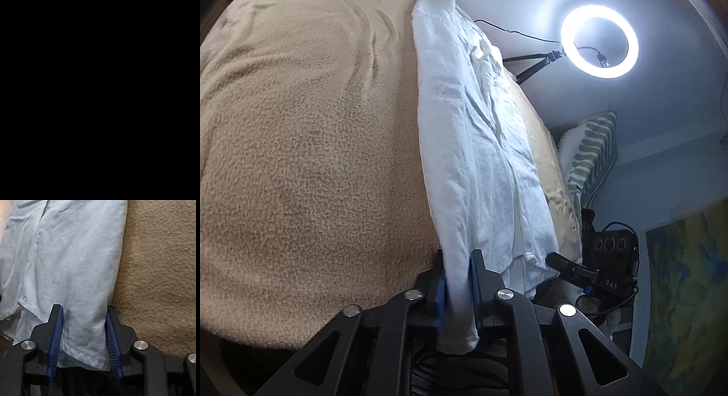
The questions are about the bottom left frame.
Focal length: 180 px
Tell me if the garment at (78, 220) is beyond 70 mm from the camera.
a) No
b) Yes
b)
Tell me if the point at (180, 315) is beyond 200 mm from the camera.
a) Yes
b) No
b)
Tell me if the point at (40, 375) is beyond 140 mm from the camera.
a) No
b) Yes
a)
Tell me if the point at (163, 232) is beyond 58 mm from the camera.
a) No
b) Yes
b)
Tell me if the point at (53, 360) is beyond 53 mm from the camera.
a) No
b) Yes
b)
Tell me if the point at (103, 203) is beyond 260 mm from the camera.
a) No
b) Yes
a)
